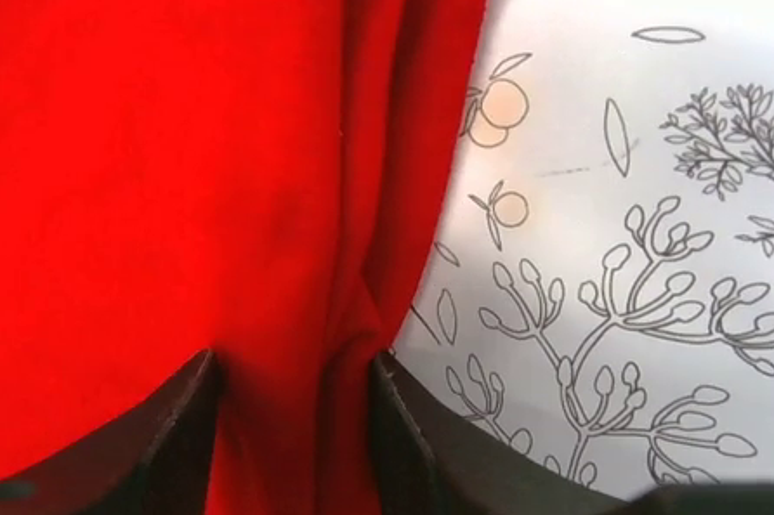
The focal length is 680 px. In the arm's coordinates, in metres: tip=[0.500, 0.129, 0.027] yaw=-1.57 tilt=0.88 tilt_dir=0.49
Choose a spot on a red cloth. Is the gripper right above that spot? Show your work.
Red cloth: pixel (96, 117)
Spot straight below the gripper: (292, 364)
Offset right in the picture ≈ -0.055 m
Offset up in the picture ≈ 0.056 m
Picture right, in the arm's axes = (cos(yaw), sin(yaw)) = (cos(-1.57), sin(-1.57)) = (0.001, -1.000)
Picture up, in the arm's axes = (-sin(yaw), cos(yaw)) = (1.000, 0.001)
Move = offset right · picture right + offset up · picture up = -0.055 · (0.001, -1.000) + 0.056 · (1.000, 0.001) = (0.056, 0.055) m
Goal = tip + move = (0.500, 0.129) + (0.056, 0.055) = (0.556, 0.184) m
Distance to move = √(0.056² + 0.055²) = 0.078 m
Lined up (within 0.02 m)? 0.078 ≥ 0.02, so no
